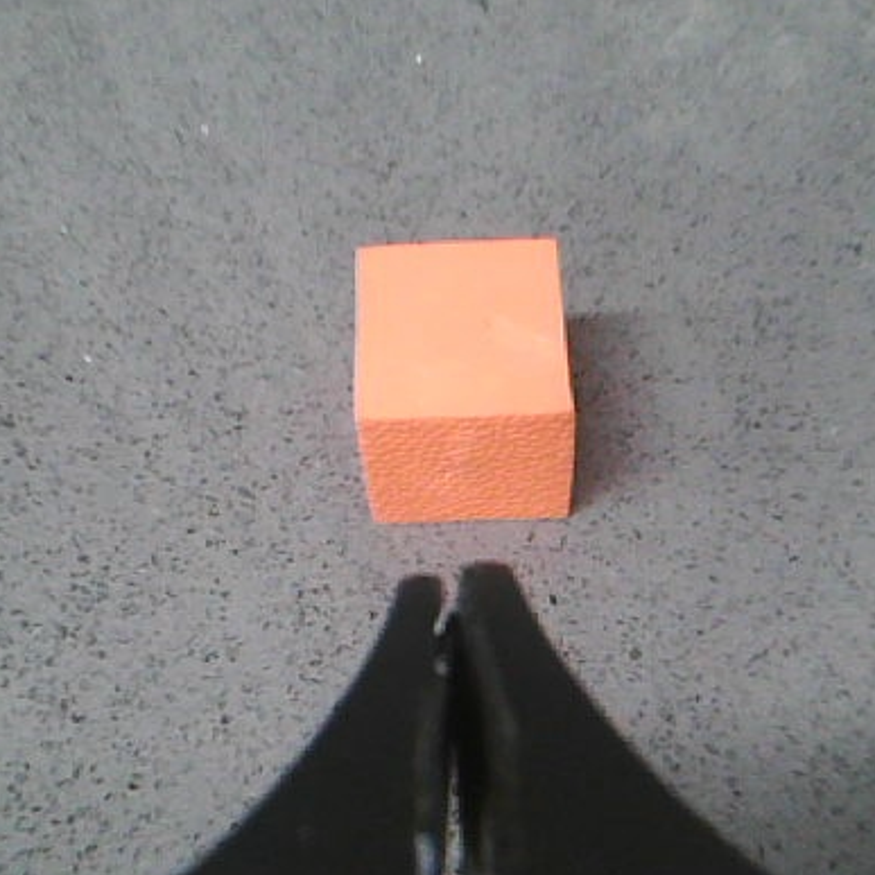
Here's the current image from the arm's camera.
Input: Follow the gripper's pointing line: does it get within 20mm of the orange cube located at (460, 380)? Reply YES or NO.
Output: NO
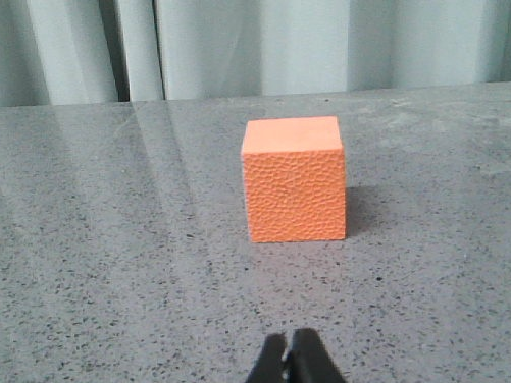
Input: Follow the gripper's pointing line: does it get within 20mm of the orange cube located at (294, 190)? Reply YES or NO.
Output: YES
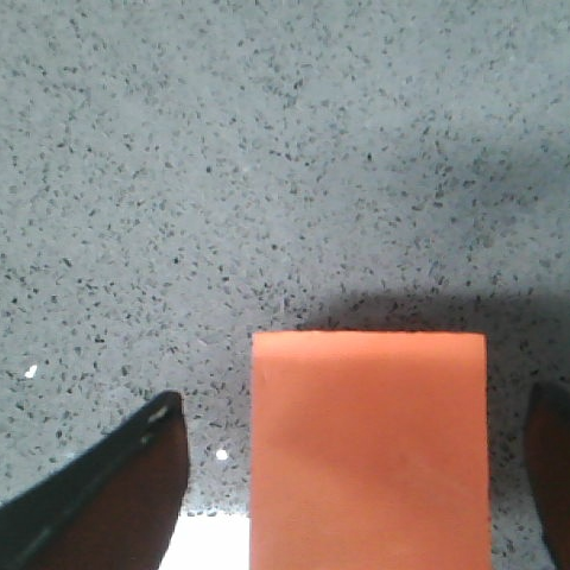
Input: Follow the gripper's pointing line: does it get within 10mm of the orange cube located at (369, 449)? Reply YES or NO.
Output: NO
